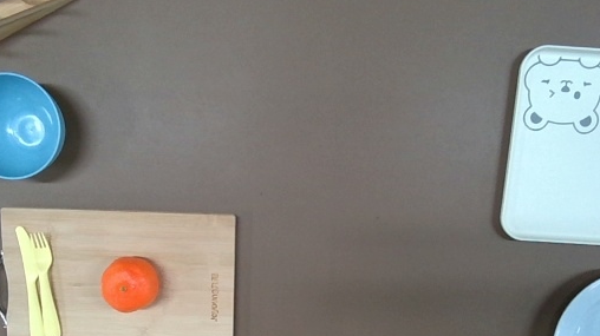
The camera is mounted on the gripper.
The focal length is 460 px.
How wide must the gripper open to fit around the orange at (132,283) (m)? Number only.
0.077
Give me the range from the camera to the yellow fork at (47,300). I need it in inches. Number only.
25.5
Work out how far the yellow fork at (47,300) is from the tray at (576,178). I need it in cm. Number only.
76.4
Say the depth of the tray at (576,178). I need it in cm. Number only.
63.3
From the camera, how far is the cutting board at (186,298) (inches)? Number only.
25.7
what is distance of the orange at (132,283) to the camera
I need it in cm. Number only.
59.5
